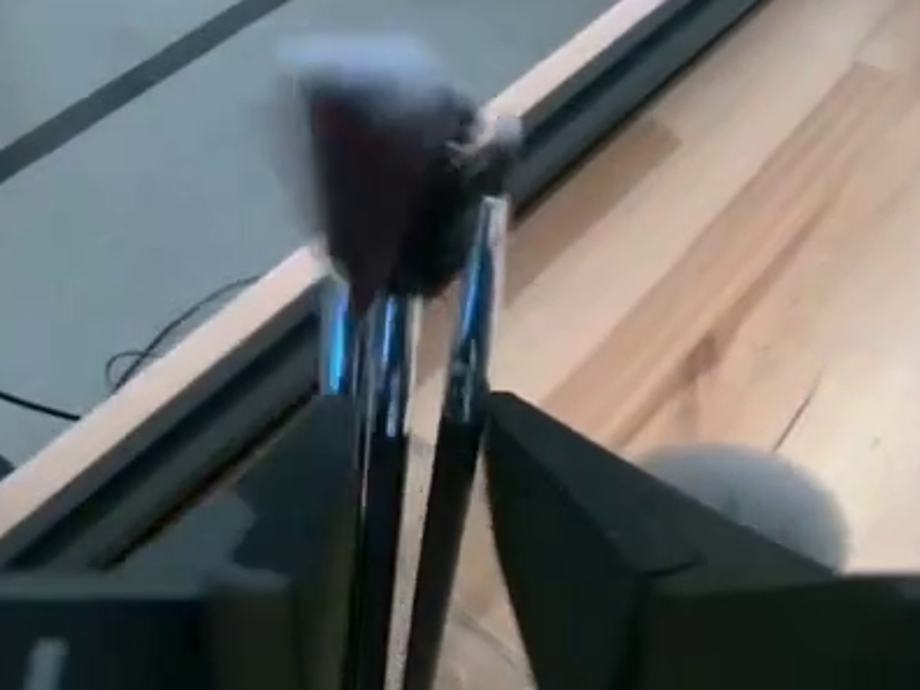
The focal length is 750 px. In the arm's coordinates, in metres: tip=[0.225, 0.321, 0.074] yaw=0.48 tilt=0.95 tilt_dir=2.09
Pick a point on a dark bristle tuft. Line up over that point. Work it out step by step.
Dark bristle tuft: pixel (379, 168)
Where the gripper would land: (424, 430)
Offset right in the image ~ -0.004 m
Offset up in the image ~ 0.016 m
Image right, in the arm's axes = (cos(yaw), sin(yaw)) = (cos(0.48), sin(0.48)) = (0.887, 0.462)
Image up, in the arm's axes = (-sin(yaw), cos(yaw)) = (-0.462, 0.887)
Move = offset right * image right + offset up * image up = -0.004 * (0.887, 0.462) + 0.016 * (-0.462, 0.887) = (-0.011, 0.012) m
Target = tip + move = (0.225, 0.321) + (-0.011, 0.012) = (0.214, 0.333) m
Distance to move = sqrt((-0.011)**2 + 0.012**2) = 0.016 m
Lined up already (within 0.02 m)? 0.016 < 0.02, so yes
